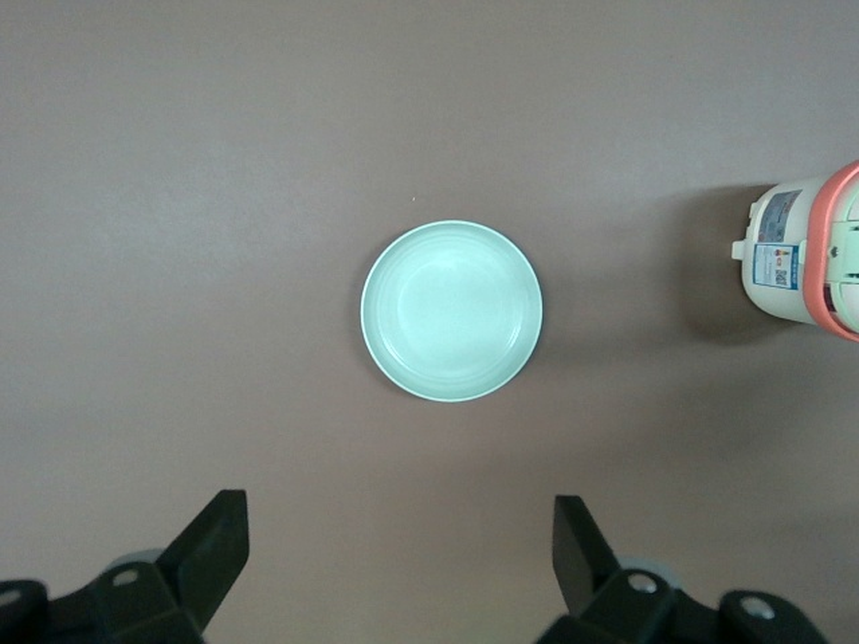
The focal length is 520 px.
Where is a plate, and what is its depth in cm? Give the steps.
Location: (452, 313)
Endpoints: (360, 311), (542, 311)
Apparent size = 542 - 360 = 182 px
True size ≈ 18.9 cm
Depth = focal length * true size / apparent size = 520 * 18.9 / 182 = 54.0 cm
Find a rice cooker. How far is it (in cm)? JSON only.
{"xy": [805, 256], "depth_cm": 43.9}
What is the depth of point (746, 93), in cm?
51.9
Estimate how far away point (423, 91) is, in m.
0.52
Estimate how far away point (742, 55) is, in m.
0.51
